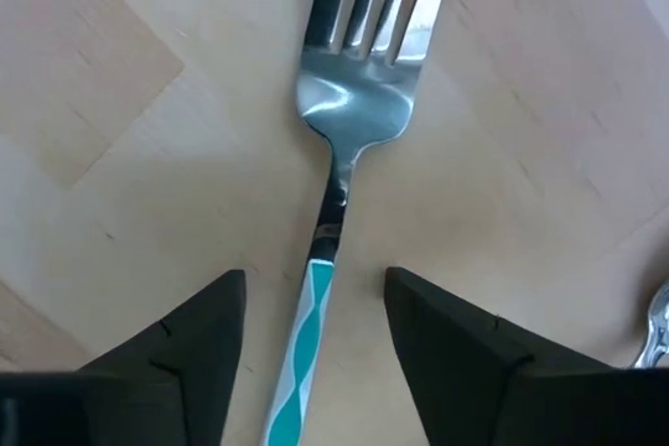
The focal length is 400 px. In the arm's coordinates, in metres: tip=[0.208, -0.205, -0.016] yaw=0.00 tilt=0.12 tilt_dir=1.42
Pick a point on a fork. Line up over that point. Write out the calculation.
Fork: at (368, 35)
Spot straight below the gripper: (323, 289)
Gap right in the picture ~ 0.008 m
Gap up in the picture ~ 0.064 m
Picture right, in the arm's axes = (cos(yaw), sin(yaw)) = (cos(0.00), sin(0.00)) = (1.000, 0.000)
Picture up, in the arm's axes = (-sin(yaw), cos(yaw)) = (0.000, 1.000)
Move = gap right * picture right + gap up * picture up = 0.008 * (1.000, 0.000) + 0.064 * (0.000, 1.000) = (0.008, 0.064) m
Target = tip + move = (0.208, -0.205) + (0.008, 0.064) = (0.216, -0.141) m
Distance to move = sqrt(0.008**2 + 0.064**2) = 0.064 m
Lined up already (within 0.02 m)? 0.064 >= 0.02, so no
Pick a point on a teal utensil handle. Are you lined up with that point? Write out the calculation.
Teal utensil handle: at (289, 406)
Spot straight below the gripper: (323, 289)
Gap right in the picture ~ -0.009 m
Gap up in the picture ~ -0.037 m
Picture right, in the arm's axes = (cos(yaw), sin(yaw)) = (cos(0.00), sin(0.00)) = (1.000, 0.000)
Picture up, in the arm's axes = (-sin(yaw), cos(yaw)) = (0.000, 1.000)
Move = gap right * picture right + gap up * picture up = -0.009 * (1.000, 0.000) + (-0.037) * (0.000, 1.000) = (-0.009, -0.037) m
Target = tip + move = (0.208, -0.205) + (-0.009, -0.037) = (0.199, -0.242) m
Distance to move = sqrt((-0.009)**2 + (-0.037)**2) = 0.038 m
Lined up (within 0.02 m)? 0.038 >= 0.02, so no
